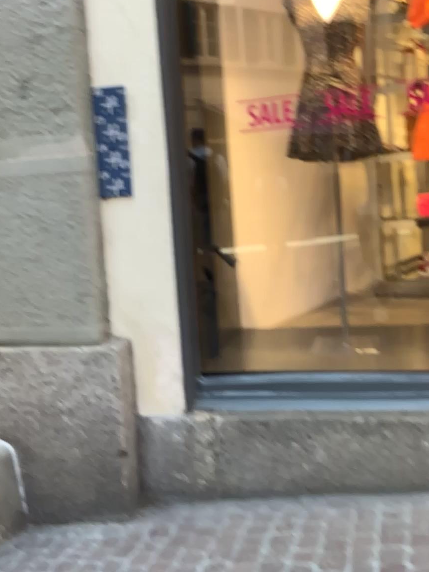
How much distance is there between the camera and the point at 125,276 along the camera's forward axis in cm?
334

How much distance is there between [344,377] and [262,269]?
1.40 metres

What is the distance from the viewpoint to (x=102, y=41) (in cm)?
317

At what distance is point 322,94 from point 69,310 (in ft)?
4.74

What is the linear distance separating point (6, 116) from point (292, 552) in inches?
78.9

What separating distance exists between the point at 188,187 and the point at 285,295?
1566 mm

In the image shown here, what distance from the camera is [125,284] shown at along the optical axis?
3.35 m

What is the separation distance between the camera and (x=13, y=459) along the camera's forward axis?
10.9 feet

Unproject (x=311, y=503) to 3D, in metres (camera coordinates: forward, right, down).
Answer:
(3.20, 0.38, 0.85)

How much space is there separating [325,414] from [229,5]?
7.36ft

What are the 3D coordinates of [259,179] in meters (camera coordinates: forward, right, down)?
(4.46, 0.25, -0.60)

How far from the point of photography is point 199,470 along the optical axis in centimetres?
337

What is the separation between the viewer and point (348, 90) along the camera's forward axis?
11.5 ft

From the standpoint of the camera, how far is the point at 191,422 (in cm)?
335

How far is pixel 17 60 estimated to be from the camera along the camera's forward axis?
317 centimetres

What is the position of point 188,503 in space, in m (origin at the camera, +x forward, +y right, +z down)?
(3.33, -0.11, 0.89)

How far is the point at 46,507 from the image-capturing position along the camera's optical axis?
3.39 meters
